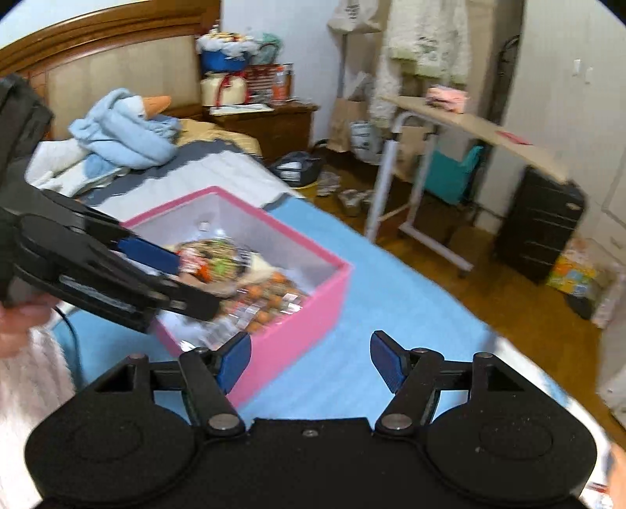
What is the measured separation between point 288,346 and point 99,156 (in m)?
0.79

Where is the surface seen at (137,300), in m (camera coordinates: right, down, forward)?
(-0.078, 0.013, 0.115)

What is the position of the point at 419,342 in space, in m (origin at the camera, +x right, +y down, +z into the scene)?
(0.156, 0.099, 0.390)

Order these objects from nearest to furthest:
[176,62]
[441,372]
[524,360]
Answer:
[441,372]
[524,360]
[176,62]

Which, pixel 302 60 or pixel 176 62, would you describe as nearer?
pixel 176 62

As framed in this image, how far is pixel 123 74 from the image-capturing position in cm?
74.0

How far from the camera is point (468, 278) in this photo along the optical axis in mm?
1162

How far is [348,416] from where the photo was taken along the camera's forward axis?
308 mm

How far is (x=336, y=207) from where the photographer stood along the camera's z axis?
1441 millimetres

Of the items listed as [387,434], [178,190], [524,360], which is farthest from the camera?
[178,190]

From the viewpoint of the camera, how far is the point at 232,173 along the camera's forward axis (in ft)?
2.39

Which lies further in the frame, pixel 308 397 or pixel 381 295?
pixel 381 295

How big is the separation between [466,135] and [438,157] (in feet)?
1.35

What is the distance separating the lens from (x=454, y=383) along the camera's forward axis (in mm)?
81

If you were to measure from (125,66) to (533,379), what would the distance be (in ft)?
4.82

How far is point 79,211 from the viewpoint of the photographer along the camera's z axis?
156 mm

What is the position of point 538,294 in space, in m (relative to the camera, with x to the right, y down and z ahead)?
(1.136, 0.107, 1.122)

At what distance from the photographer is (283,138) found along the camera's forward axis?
3.724 ft

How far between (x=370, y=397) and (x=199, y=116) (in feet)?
3.87

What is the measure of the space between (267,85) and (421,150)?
2.583 ft

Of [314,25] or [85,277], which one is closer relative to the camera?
[85,277]

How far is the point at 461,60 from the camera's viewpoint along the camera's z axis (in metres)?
1.02

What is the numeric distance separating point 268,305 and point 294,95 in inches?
59.07
